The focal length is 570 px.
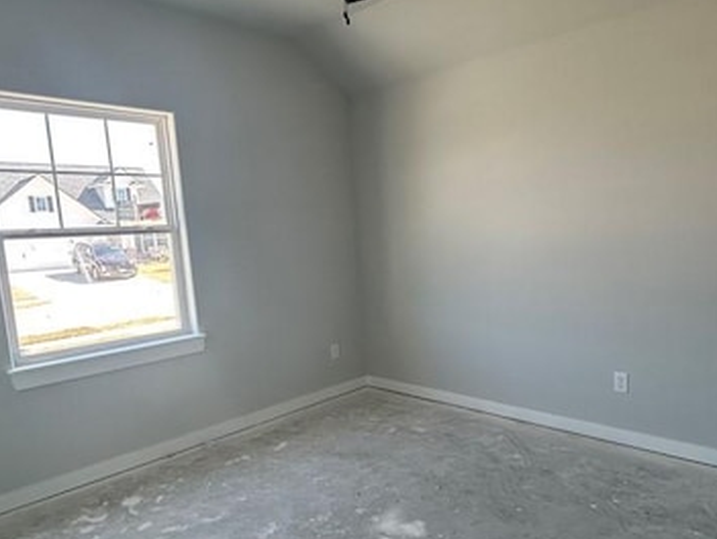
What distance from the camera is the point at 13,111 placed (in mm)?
3074

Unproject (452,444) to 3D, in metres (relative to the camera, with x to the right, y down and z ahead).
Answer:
(0.59, 1.08, 3.41)

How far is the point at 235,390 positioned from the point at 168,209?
4.15ft

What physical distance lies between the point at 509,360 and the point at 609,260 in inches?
38.3

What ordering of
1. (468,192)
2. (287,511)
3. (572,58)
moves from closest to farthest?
(287,511) < (572,58) < (468,192)

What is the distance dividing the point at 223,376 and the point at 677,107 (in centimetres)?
313

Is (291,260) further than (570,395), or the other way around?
(291,260)

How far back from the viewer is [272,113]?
4093mm

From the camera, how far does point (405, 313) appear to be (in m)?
4.42

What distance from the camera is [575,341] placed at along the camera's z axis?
342 centimetres

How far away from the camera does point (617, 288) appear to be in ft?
10.5

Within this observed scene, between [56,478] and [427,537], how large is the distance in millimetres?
2038

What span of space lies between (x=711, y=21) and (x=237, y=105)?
9.08ft

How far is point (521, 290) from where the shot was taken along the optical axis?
3.67 m

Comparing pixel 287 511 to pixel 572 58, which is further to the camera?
pixel 572 58

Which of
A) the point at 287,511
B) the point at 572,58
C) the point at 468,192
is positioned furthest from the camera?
the point at 468,192

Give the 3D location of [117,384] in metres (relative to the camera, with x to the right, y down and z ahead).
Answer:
(-1.37, 0.68, 3.36)

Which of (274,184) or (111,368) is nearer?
(111,368)

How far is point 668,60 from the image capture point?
2906 mm

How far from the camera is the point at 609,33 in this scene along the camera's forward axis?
3110mm

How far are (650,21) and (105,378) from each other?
3538 mm

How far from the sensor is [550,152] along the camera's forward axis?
11.3 ft

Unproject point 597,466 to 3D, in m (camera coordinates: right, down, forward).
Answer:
(1.31, 1.08, 2.95)
